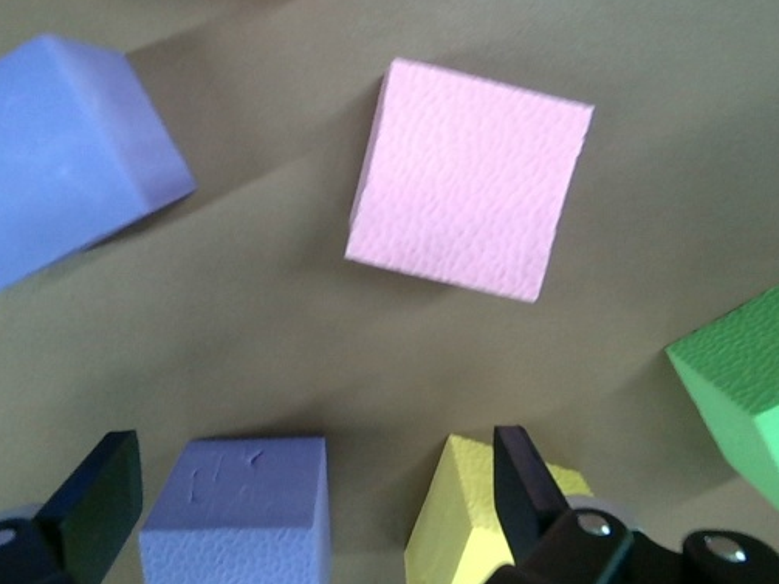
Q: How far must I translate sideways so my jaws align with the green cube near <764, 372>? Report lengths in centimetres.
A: Right: 15 cm
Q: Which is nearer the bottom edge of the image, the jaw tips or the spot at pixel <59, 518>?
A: The spot at pixel <59, 518>
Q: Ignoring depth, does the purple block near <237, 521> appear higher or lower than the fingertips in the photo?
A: Lower
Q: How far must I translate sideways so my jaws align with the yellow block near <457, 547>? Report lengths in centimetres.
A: Right: 5 cm
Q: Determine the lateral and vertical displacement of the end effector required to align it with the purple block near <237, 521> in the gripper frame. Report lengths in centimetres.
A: Left: 3 cm / down: 5 cm
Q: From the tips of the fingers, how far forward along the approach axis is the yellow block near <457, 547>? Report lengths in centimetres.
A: About 4 cm
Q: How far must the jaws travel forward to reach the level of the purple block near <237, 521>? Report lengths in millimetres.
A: About 40 mm
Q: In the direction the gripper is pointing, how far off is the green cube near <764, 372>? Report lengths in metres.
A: About 0.04 m
